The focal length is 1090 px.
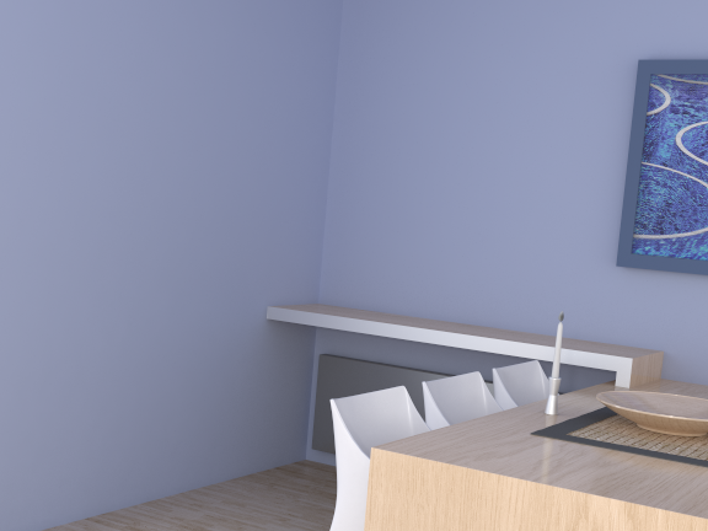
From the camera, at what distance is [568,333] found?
16.5 ft

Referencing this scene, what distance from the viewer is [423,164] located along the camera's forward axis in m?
5.43

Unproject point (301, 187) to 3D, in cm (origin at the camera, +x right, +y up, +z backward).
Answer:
(-26, 39, -551)

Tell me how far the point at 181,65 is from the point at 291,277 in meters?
1.32

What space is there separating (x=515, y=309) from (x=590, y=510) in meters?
2.64

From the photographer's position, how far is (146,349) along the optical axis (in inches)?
182

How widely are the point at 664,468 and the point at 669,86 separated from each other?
2304 millimetres

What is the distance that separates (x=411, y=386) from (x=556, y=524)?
277cm

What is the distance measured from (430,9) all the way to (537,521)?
11.0ft

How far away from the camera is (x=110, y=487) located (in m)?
4.50

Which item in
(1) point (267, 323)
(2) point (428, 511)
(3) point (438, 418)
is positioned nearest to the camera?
(2) point (428, 511)

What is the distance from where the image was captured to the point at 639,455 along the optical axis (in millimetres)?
3073

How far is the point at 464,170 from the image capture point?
209 inches

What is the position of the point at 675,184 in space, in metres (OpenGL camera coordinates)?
(1.38, 0.34, -4.72)

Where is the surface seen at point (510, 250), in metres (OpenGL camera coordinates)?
(0.74, 0.07, -5.19)

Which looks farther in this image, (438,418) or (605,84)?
(605,84)

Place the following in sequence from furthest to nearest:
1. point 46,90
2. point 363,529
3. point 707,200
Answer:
point 707,200
point 46,90
point 363,529

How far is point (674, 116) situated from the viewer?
473 centimetres

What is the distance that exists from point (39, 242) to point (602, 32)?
264 cm

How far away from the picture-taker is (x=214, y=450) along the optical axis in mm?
5095

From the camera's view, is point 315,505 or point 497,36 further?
point 497,36

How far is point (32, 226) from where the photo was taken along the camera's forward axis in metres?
4.03

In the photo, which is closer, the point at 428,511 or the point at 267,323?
the point at 428,511
